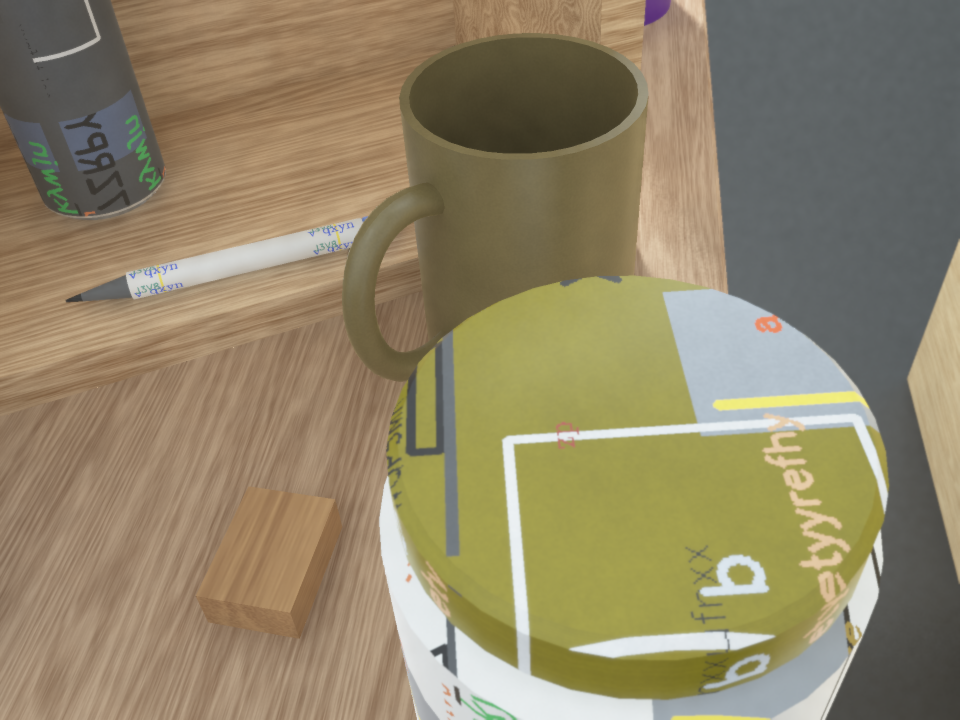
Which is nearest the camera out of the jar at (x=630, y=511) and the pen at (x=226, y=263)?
jar

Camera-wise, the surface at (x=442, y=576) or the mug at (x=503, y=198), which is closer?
surface at (x=442, y=576)

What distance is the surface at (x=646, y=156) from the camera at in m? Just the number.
0.451

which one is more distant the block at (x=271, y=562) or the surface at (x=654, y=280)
block at (x=271, y=562)

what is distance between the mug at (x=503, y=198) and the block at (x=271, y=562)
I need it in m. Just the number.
0.126

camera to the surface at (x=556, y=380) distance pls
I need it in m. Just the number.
0.157

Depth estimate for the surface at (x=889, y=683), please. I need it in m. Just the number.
0.975

